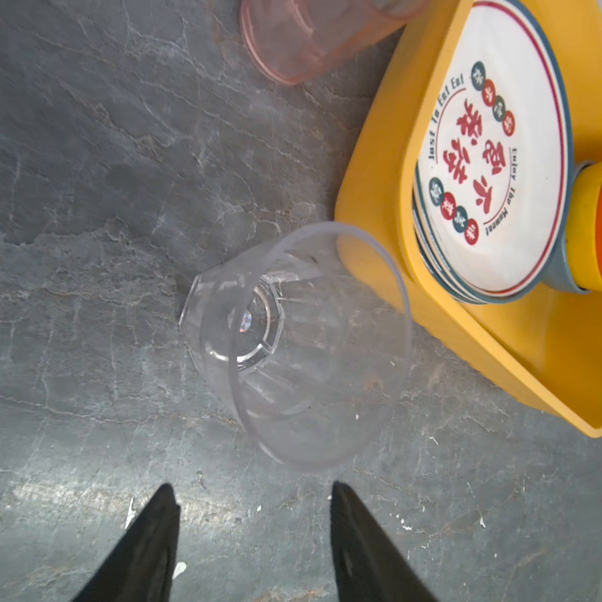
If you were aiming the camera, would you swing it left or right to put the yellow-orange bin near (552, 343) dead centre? Right.
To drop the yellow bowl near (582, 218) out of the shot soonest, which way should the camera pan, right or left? Left.
